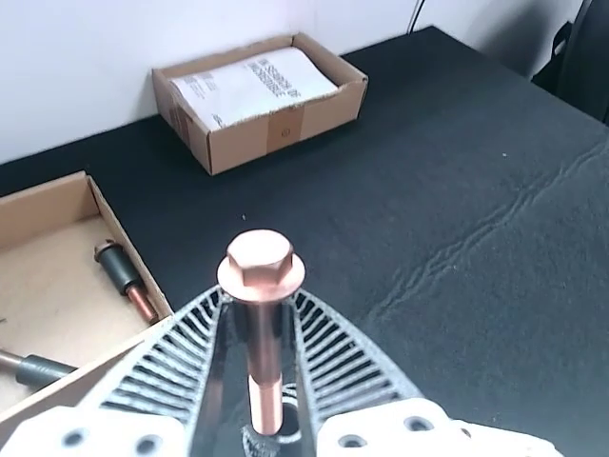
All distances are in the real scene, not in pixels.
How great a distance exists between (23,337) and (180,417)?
0.286m

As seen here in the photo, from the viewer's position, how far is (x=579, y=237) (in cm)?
38.2

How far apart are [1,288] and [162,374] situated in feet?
1.004

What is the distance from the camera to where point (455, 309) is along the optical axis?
332 mm

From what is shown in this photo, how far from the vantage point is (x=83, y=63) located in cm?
38.8

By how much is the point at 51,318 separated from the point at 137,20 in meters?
0.270

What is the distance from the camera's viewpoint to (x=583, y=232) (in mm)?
385

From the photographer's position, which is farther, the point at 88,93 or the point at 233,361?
the point at 88,93

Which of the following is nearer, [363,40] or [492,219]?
[492,219]

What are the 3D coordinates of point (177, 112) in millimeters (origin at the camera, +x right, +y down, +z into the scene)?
(-117, -106, 396)

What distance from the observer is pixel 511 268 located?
0.358m

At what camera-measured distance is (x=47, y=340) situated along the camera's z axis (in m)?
0.302

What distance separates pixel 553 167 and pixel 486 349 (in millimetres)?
226

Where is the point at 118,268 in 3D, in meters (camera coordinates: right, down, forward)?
(-0.138, 0.030, 0.319)

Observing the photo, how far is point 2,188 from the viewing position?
0.381 metres

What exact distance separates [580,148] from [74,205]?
493mm

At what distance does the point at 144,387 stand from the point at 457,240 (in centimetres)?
33.1

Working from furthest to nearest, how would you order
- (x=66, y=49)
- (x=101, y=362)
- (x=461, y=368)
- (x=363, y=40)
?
(x=363, y=40) → (x=66, y=49) → (x=461, y=368) → (x=101, y=362)

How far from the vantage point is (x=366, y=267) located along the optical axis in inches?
13.86

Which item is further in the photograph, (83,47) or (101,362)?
(83,47)

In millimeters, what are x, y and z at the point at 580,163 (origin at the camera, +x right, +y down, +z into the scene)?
(283, -66, 441)

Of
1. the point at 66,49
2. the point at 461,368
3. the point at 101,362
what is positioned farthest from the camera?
the point at 66,49

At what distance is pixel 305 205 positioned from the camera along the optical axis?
0.390 metres
